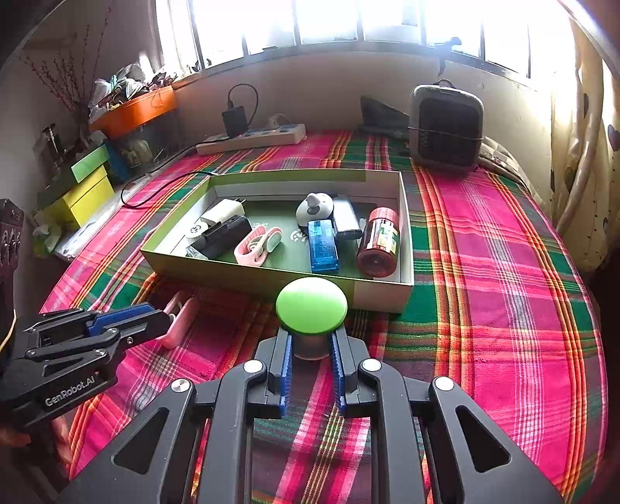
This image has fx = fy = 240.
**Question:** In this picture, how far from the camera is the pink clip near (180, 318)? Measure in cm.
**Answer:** 16.3 cm

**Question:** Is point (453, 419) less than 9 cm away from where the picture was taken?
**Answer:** yes

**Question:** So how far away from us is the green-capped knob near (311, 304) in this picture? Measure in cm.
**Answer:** 10.8 cm

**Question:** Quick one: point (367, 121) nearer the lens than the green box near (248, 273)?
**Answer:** no

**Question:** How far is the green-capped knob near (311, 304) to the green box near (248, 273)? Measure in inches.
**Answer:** 2.9 in

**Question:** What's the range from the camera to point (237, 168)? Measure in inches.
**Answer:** 14.7 in

